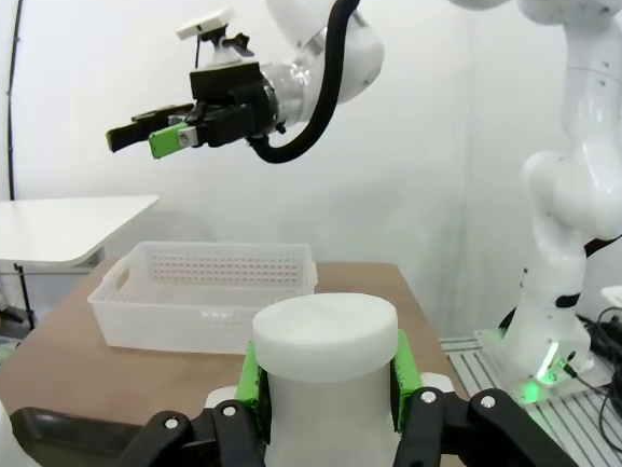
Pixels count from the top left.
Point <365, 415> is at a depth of 0.120 m.
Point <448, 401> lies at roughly 0.106 m from the camera.
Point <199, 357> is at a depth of 0.442 m.
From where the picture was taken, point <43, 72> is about 1.262 m away.
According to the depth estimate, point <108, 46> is 1.217 m from the camera.
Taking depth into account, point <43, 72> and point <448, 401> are 1.785 m apart.
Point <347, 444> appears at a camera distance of 0.120 m.
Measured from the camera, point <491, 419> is 0.090 m away.
